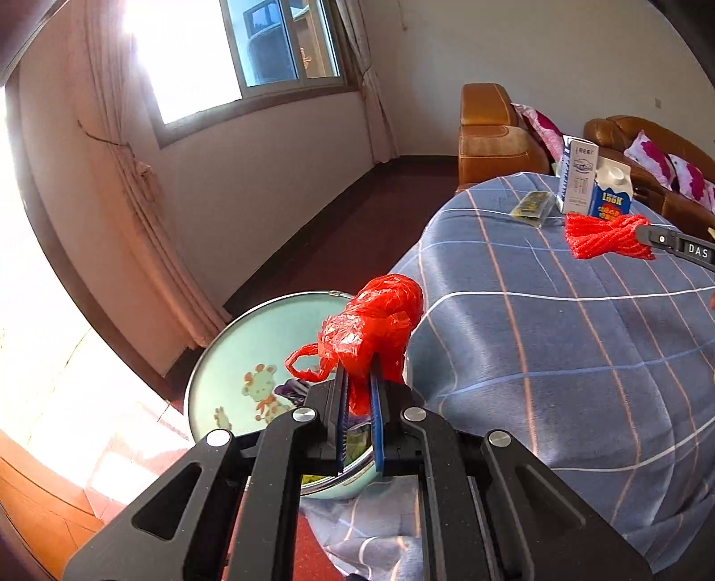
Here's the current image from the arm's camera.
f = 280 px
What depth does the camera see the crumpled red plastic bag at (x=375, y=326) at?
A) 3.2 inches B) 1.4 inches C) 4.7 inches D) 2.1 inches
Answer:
C
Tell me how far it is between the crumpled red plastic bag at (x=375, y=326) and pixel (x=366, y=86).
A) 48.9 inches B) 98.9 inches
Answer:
B
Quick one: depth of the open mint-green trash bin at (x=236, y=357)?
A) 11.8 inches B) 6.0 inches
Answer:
A
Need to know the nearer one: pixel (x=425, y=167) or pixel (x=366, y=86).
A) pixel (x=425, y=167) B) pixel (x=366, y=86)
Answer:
B
